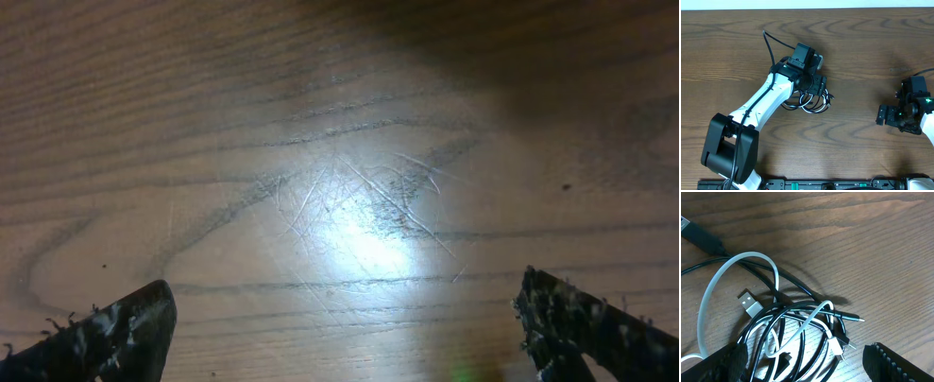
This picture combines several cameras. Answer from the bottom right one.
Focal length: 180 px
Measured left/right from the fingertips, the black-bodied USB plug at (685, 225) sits 3.8 inches left.
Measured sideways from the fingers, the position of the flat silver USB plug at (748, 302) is 2.1 inches left.
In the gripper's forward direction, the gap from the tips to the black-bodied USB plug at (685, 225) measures 3.0 inches.
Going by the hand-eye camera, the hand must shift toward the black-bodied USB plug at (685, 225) up.
